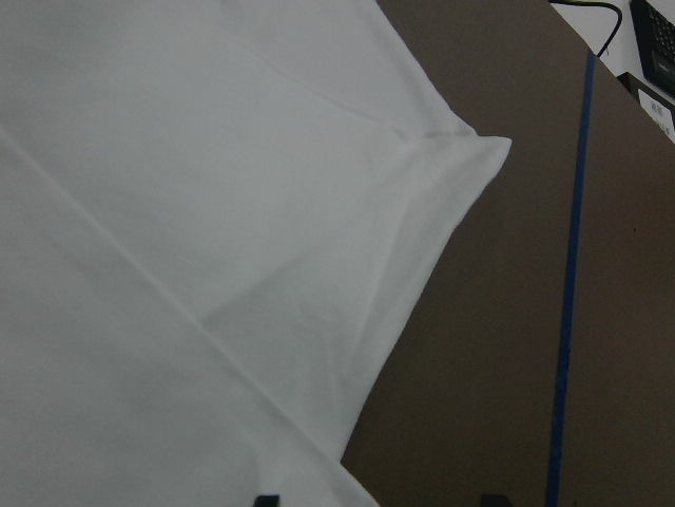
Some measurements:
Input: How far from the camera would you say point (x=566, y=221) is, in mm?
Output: 324 mm
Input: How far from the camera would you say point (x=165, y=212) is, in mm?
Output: 171 mm
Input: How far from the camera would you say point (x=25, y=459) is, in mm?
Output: 134 mm
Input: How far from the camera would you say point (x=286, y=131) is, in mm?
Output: 208 mm
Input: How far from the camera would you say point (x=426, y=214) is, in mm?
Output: 228 mm
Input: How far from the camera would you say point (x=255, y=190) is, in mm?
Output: 193 mm
